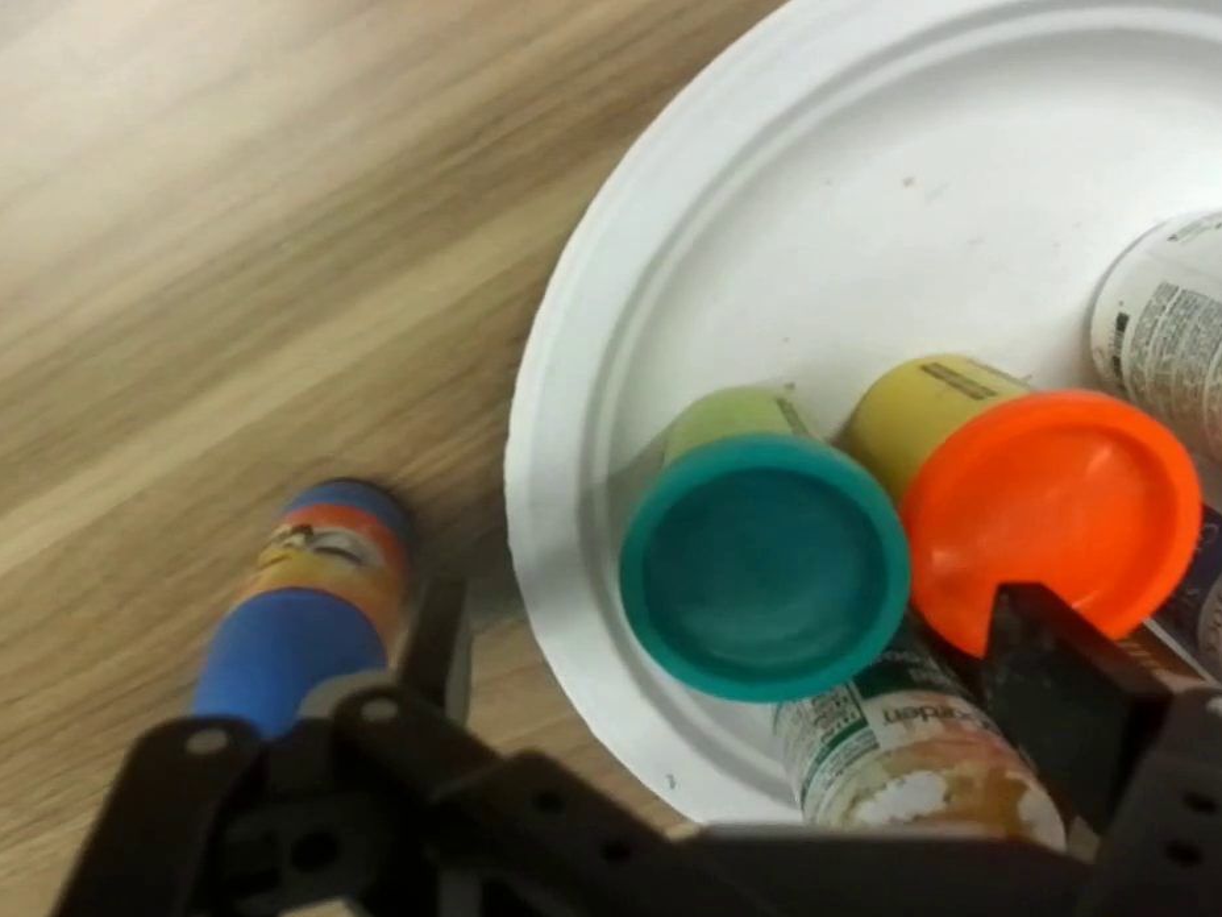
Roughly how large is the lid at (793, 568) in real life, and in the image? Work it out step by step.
Real size ≈ 4.9 cm
Edges: (620, 568), (907, 568)
Size in the image = 907 - 620 = 287 px
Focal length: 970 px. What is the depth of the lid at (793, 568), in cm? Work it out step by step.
Distance from the camera = focal length * real size / size in the image = 970 * 4.9 / 287 = 16.6 cm
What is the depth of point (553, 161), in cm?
19.6
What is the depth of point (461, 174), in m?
0.196
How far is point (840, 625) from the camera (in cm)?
17.3
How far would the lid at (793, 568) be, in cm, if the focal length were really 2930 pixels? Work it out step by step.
Distance from the camera = focal length * real size / size in the image = 2930 * 4.9 / 287 = 50.0 cm
